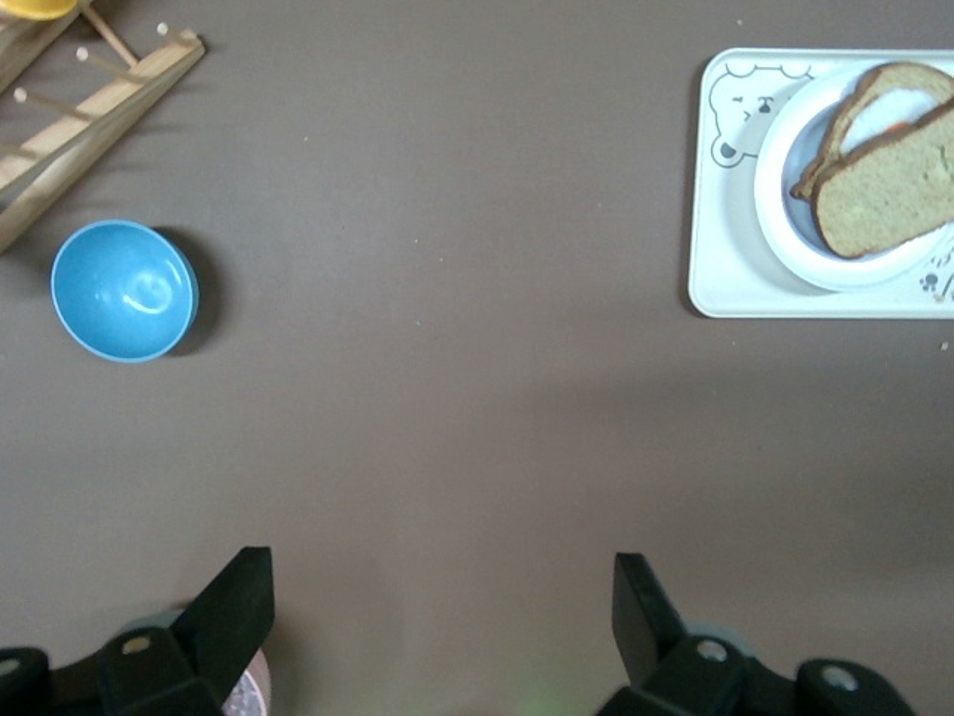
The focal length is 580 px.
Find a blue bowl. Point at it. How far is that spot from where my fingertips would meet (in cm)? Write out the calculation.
Where the fingertips would meet: pixel (445, 583), depth ≈ 16.4 cm
Blue bowl: pixel (124, 287), depth ≈ 58.4 cm
Forward = object depth - fingertip depth = 58.4 - 16.4 = 42.0 cm
Right of the fingertips ≈ -35.3 cm
Down from the fingertips ≈ -14.1 cm
Distance = √(forward² + right² + down²) = √(42.0² + (-35.3)² + (-14.1)²) = 56.6 cm
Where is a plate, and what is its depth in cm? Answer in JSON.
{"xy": [793, 140], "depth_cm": 59.4}
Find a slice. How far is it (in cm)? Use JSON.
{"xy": [886, 194], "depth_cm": 54.9}
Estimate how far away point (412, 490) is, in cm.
64.7
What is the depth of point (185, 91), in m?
0.57
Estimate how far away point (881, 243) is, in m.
0.57
